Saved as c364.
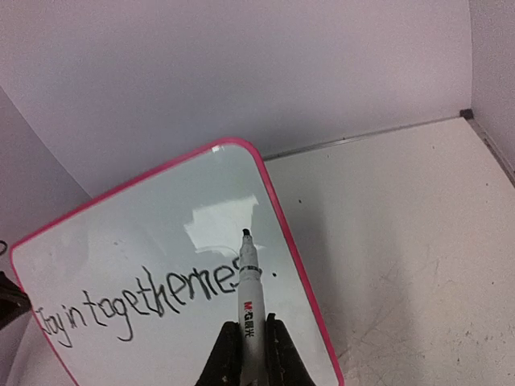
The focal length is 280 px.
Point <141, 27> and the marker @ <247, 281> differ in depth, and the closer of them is the marker @ <247, 281>.
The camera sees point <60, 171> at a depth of 78.7cm.
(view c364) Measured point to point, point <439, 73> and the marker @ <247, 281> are 56.2cm apart.
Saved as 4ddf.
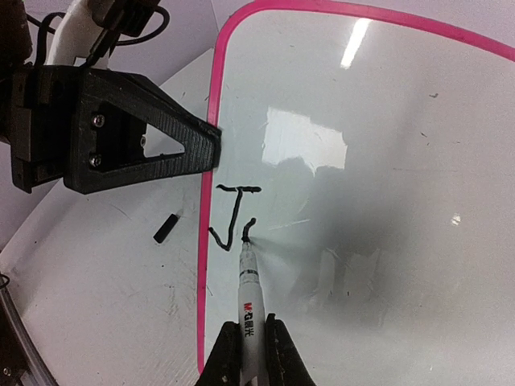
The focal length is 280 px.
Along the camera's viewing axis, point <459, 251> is 10.7cm out.
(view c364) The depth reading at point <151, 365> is 24.9cm.
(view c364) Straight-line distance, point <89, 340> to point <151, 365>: 8.5cm.
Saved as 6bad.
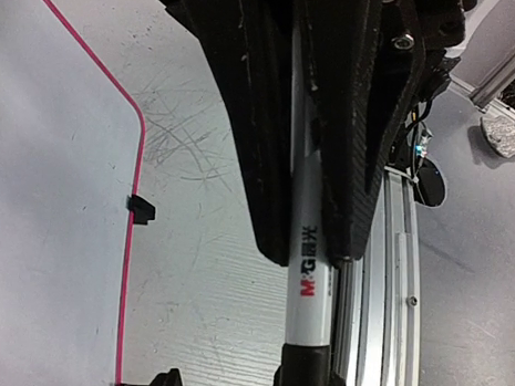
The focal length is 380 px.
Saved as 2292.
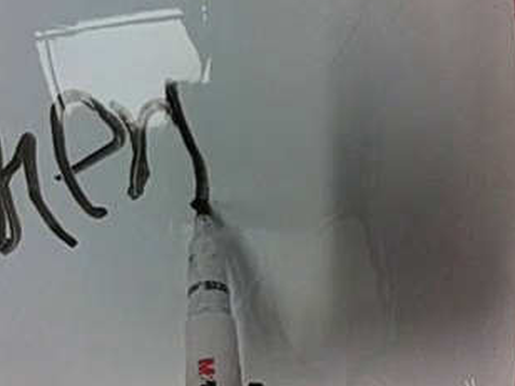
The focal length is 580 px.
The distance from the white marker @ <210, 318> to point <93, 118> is 5.6cm.
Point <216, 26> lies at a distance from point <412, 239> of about 7.0cm.
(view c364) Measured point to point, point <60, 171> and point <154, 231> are 80.2cm apart.
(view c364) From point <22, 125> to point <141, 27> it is 56.5cm.
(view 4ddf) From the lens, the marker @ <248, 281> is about 10.7cm away.
